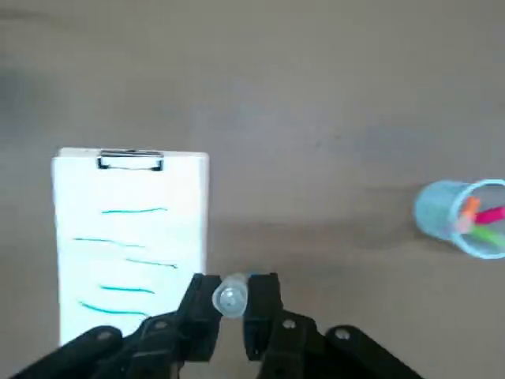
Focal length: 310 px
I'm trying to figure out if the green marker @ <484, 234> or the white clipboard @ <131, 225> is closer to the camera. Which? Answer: green marker
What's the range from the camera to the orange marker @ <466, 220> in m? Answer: 0.355
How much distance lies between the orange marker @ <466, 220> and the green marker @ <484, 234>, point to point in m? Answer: 0.022
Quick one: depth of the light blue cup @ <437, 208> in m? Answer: 0.377
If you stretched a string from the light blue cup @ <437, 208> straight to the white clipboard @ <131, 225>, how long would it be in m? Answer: 0.415
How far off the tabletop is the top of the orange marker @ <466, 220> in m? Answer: 0.082
